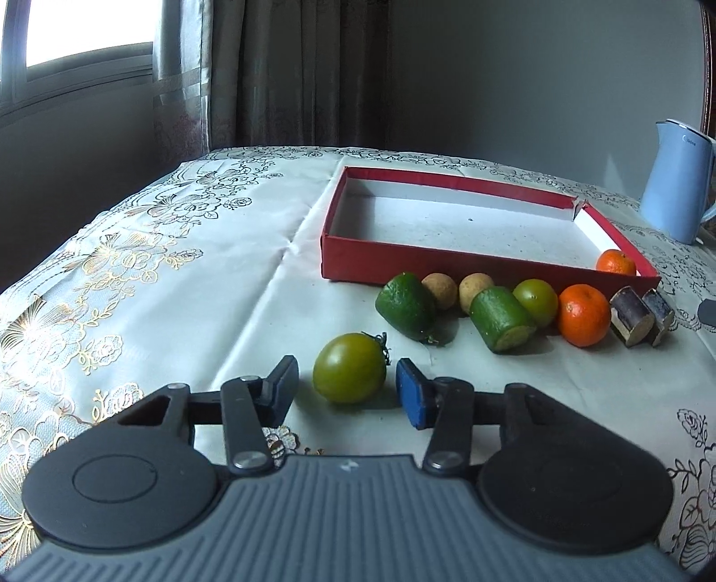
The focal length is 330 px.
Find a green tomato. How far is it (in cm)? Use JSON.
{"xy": [349, 368], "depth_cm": 13.8}
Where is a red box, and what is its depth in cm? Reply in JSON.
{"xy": [389, 223], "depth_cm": 31.7}
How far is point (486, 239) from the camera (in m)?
0.302
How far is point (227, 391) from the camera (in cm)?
9.3
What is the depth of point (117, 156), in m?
0.595
